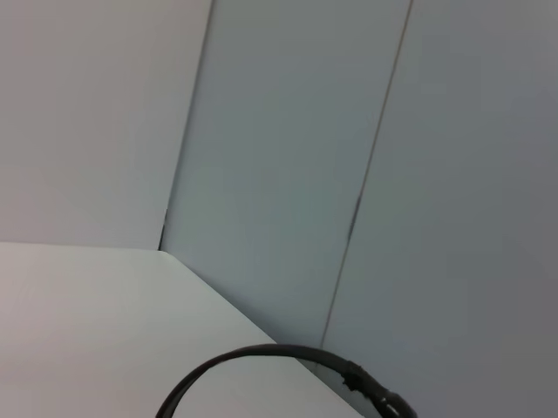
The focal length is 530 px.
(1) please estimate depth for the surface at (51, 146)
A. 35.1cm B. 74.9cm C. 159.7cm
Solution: B.
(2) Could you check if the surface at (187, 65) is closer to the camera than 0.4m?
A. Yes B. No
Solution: B.
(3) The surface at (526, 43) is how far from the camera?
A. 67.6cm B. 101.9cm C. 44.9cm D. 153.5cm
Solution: C.
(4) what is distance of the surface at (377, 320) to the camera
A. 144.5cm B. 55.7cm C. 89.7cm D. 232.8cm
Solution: B.
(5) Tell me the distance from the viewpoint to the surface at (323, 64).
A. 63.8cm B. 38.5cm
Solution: A.
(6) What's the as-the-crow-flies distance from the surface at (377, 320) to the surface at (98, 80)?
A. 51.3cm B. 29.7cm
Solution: A.
